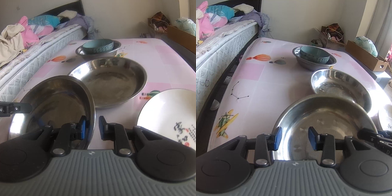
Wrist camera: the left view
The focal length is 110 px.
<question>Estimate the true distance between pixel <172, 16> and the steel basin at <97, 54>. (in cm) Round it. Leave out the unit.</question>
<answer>151</answer>
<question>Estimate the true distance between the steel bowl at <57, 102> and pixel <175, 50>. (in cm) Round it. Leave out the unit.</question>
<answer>97</answer>
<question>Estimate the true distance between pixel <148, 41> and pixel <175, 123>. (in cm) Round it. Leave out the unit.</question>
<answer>49</answer>
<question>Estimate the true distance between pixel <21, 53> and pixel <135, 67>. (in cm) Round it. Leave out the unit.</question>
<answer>84</answer>
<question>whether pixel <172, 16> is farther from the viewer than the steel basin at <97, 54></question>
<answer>yes</answer>
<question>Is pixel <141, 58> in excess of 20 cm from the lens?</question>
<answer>yes</answer>
